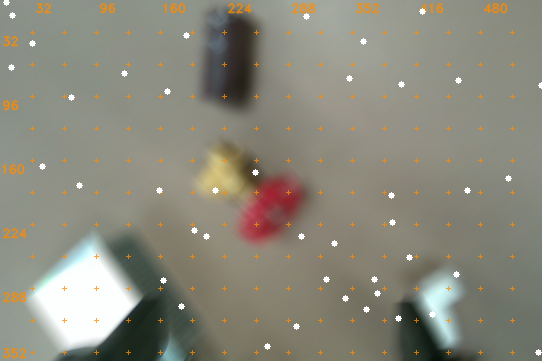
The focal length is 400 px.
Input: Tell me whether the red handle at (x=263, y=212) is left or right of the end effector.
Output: I'm going with left.
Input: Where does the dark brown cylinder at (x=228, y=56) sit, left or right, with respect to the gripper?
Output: Hmm, left.
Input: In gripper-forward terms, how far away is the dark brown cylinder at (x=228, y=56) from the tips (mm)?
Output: Roughly 120 millimeters.
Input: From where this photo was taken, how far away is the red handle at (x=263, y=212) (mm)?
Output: Looks like 260 millimeters.
